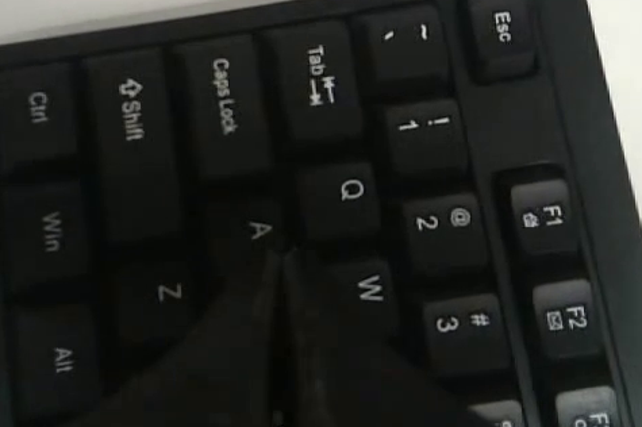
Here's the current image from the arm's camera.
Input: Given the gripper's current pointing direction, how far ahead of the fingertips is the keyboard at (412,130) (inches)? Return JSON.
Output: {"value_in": 0.9}
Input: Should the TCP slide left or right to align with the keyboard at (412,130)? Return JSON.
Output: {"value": "right"}
